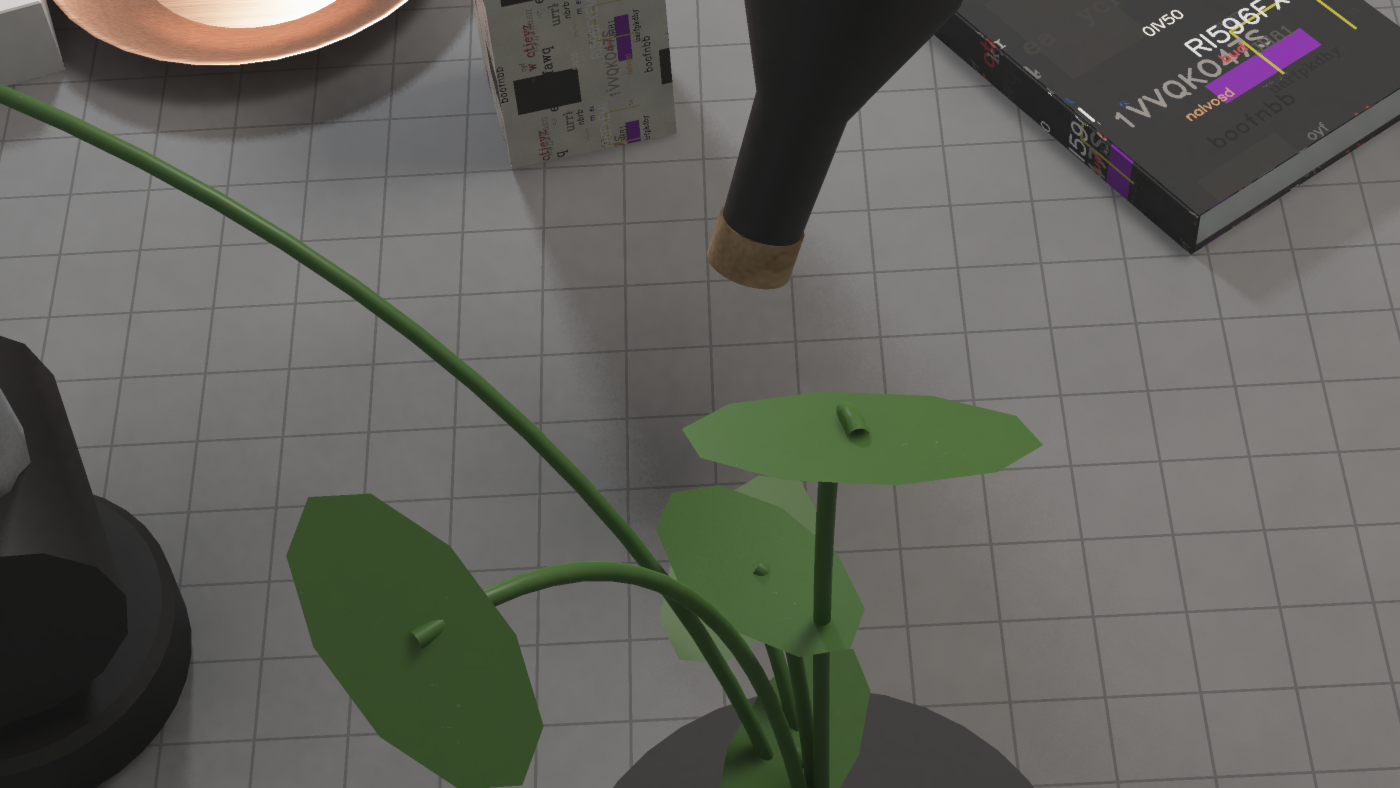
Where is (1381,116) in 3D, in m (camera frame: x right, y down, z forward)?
(0.284, -0.116, 1.022)

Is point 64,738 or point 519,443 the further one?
point 519,443

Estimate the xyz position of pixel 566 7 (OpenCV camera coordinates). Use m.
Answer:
(-0.053, -0.154, 0.975)

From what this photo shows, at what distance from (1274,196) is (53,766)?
53.0 centimetres

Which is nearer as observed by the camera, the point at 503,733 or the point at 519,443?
the point at 503,733

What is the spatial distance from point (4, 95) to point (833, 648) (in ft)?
0.70

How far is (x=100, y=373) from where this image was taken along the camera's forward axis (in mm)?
984

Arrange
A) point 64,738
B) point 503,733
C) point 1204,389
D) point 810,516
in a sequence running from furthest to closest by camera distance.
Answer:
1. point 1204,389
2. point 64,738
3. point 810,516
4. point 503,733

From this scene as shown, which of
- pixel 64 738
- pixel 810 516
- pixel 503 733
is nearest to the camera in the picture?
pixel 503 733

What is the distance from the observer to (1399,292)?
0.97m

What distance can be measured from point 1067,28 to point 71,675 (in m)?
0.49

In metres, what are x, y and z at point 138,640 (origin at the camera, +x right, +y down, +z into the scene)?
(-0.198, 0.087, 0.864)

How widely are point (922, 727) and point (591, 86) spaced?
38.6 centimetres

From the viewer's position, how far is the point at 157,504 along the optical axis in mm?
943

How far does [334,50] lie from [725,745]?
0.48 metres

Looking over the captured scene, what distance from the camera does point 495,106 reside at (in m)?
1.06

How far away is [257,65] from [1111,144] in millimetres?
376

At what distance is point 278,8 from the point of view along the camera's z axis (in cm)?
110.1

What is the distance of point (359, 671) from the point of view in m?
0.45

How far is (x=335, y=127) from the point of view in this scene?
1.06 meters

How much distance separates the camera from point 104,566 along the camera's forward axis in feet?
2.62

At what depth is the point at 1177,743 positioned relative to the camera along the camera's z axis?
858 mm

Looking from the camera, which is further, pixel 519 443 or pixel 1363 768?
pixel 519 443
